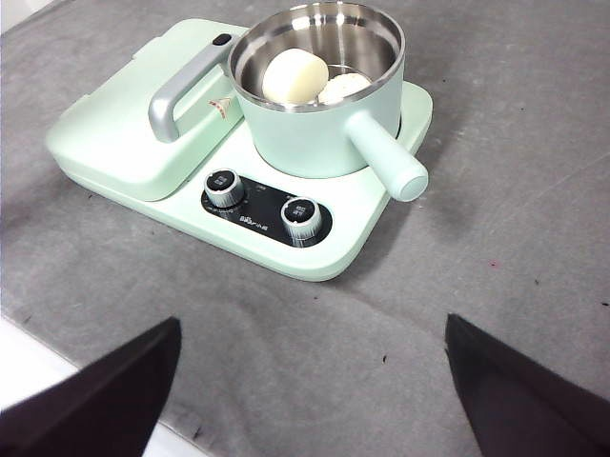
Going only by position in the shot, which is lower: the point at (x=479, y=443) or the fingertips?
The point at (x=479, y=443) is lower in the shot.
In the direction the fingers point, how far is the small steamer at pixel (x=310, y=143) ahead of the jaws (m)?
Close to 0.266 metres.
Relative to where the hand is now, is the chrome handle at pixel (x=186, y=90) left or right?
Should be left.
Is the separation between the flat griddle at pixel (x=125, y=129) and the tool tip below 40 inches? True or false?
True.
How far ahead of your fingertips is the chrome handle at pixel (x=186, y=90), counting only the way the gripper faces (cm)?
That'd be 32.3 centimetres.
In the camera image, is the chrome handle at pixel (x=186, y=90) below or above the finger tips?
The chrome handle at pixel (x=186, y=90) appears above the finger tips in the camera image.
